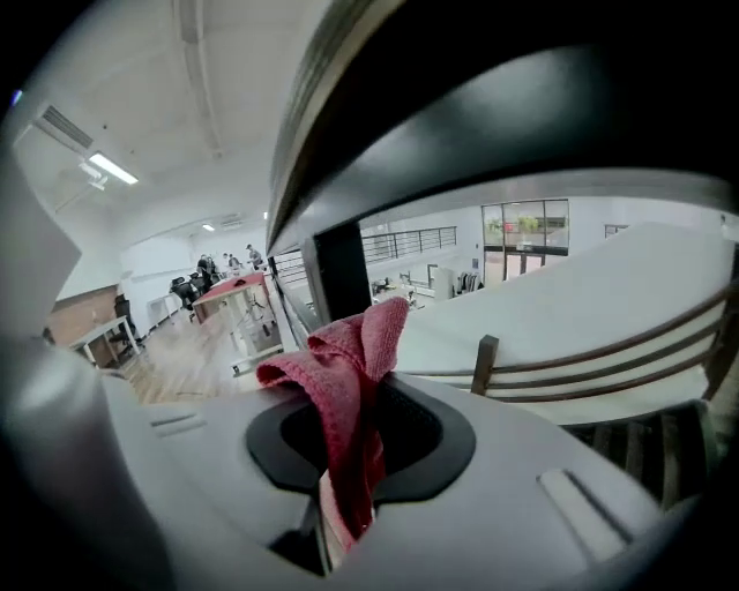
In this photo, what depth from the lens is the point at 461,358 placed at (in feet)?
5.422

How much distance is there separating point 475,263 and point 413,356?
5805 millimetres

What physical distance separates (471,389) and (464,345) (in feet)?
1.513

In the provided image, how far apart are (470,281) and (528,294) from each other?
20.141 ft

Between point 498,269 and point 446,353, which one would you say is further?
point 498,269

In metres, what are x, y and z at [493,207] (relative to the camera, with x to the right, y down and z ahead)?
(4.584, -2.963, 5.277)

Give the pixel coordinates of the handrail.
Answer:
[485,127]

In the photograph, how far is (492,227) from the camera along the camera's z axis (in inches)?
219.00

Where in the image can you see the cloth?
(346, 380)

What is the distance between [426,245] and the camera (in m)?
6.059

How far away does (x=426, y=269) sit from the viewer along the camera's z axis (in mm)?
8569

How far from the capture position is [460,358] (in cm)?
166.4

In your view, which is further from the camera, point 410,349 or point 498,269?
point 498,269

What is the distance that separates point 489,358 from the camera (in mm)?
1284

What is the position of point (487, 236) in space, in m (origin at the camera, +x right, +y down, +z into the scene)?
(4.551, -1.978, 5.781)

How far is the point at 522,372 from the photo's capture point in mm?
1100

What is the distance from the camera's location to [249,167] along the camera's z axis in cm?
281.6

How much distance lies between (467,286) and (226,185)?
8299 mm

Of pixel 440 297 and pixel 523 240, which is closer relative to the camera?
pixel 523 240
